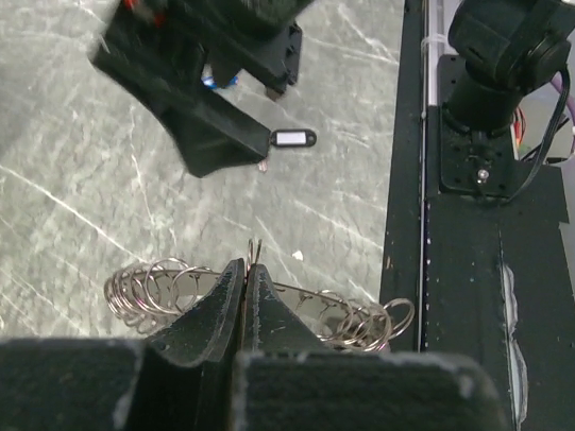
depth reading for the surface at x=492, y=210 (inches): 15.3
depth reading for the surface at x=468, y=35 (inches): 14.0
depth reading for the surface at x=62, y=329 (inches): 13.0
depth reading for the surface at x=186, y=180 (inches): 16.2
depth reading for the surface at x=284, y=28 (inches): 8.4
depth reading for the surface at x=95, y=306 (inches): 13.4
